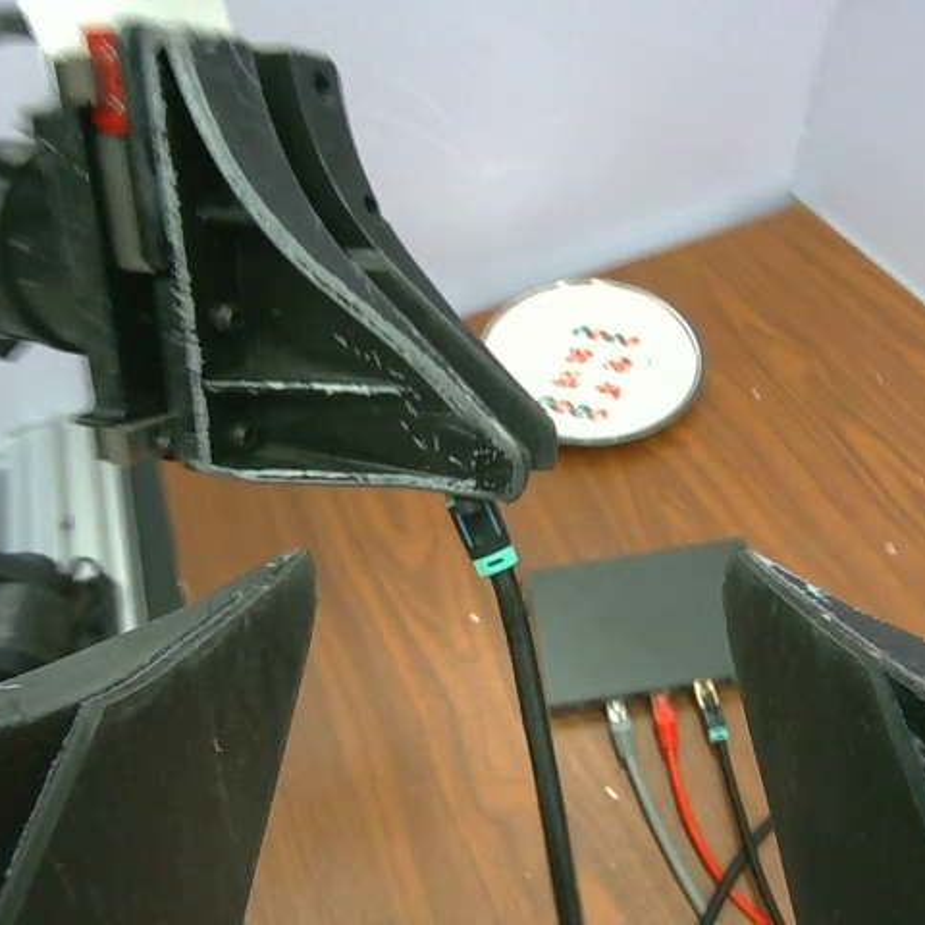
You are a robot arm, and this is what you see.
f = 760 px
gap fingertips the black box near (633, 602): 15.0 inches
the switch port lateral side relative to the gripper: Right
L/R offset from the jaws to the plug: Left by 0.3 inches
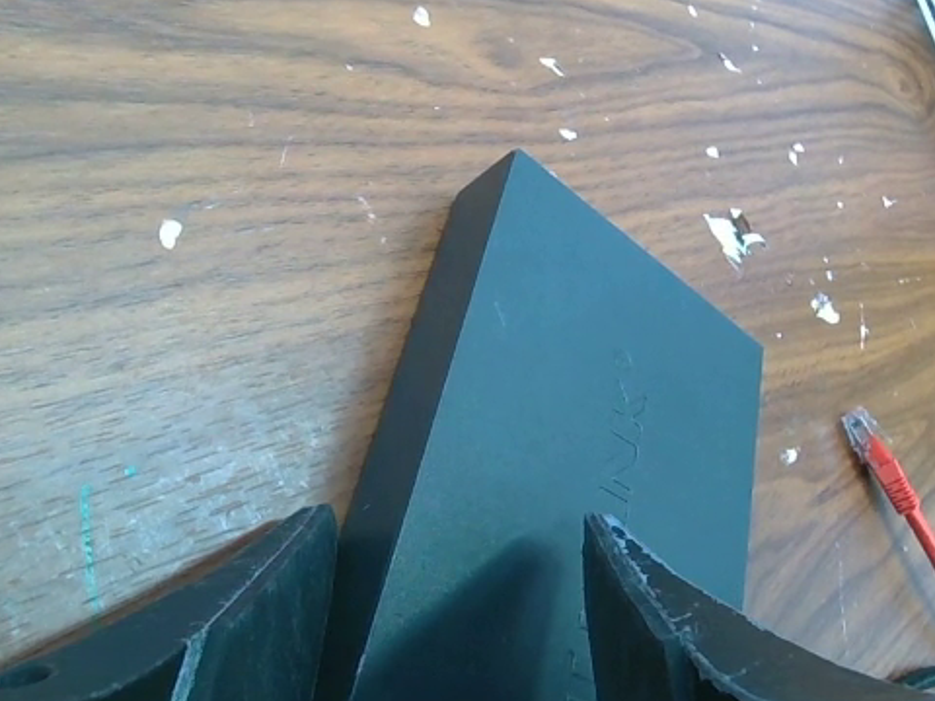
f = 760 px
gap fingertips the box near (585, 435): 1.5 inches
